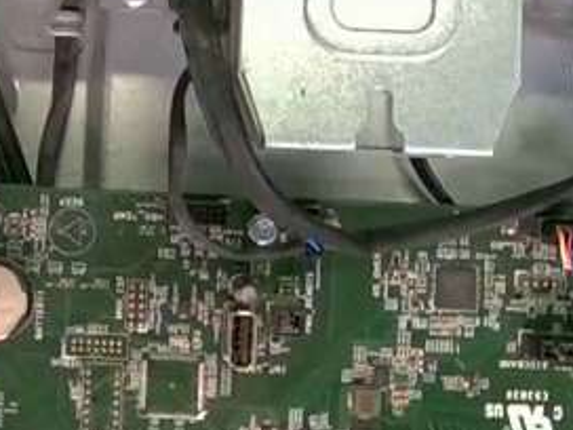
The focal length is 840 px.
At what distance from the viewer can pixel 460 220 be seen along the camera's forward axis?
0.23 metres

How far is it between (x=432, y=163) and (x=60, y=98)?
0.11 metres

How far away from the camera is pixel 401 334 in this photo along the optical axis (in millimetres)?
233

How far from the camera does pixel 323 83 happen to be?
144mm

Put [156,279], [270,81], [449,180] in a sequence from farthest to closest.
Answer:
[449,180], [156,279], [270,81]

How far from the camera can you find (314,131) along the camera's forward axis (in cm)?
14.4

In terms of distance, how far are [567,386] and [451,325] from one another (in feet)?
0.11

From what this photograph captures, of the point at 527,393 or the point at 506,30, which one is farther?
the point at 527,393

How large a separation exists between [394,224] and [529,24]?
73 mm

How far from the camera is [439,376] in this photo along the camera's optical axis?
0.771ft

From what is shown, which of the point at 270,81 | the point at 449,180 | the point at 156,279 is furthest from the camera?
the point at 449,180

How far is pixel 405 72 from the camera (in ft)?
0.48

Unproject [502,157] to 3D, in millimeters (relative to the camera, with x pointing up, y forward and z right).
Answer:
(17, 250, 60)

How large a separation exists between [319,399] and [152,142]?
0.08 metres

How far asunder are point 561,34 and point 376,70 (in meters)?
0.13

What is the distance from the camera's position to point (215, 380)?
22.5cm

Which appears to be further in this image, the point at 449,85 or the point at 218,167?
the point at 218,167

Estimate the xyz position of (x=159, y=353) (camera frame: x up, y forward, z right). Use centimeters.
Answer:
(-3.6, 22.2, -3.4)

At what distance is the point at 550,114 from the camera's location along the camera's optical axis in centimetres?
25.2

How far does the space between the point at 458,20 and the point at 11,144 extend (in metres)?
0.13

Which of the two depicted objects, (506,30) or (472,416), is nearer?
(506,30)

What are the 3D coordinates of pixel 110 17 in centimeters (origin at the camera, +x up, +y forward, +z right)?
(5.6, 23.0, -4.9)

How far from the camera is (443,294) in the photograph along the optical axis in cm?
23.4
